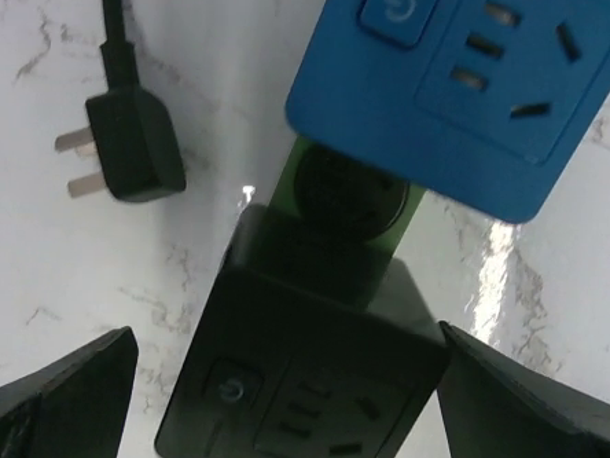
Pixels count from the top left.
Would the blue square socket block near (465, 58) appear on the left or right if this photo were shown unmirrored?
right
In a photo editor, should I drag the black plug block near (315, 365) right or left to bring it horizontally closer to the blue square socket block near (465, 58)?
right
